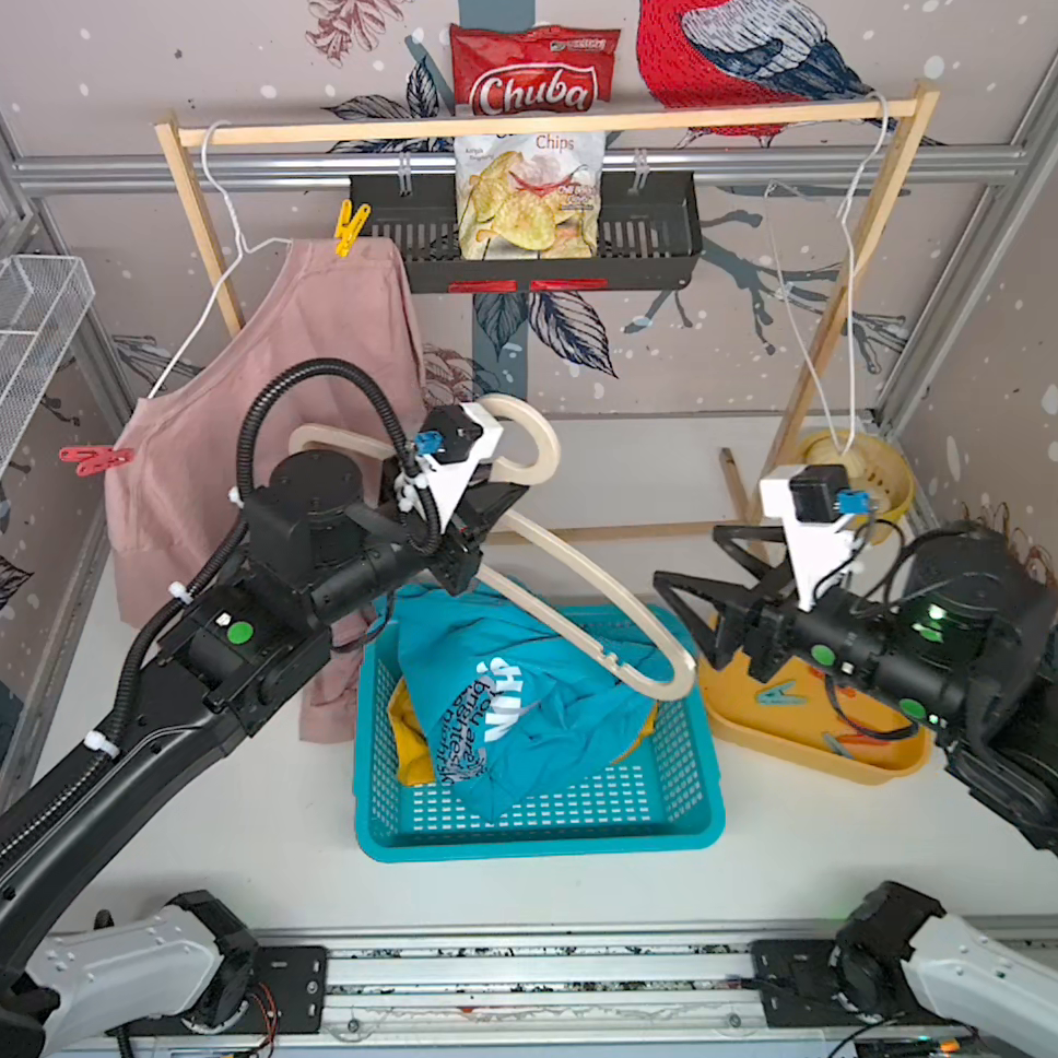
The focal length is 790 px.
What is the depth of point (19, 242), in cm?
94.0
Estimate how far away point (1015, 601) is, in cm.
42.8
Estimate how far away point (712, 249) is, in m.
1.087
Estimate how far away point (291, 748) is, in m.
0.907
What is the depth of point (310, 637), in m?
0.502
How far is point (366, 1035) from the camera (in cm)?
72.9
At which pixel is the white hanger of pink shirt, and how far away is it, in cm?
(246, 245), 68.3 cm
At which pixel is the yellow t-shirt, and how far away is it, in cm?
(411, 724), 86.2 cm
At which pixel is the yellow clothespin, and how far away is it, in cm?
(350, 223), 78.2 cm
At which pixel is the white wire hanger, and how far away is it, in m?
(770, 191), 1.021 m
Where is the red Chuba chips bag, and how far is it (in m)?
(520, 198), 0.871 m
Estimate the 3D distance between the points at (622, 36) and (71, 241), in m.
0.728
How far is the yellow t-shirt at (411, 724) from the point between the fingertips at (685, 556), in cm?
39.3
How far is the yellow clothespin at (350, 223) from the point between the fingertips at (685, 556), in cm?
45.5
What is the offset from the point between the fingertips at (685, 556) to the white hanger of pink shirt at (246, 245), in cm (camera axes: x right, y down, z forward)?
-36.0, -26.2, 6.4
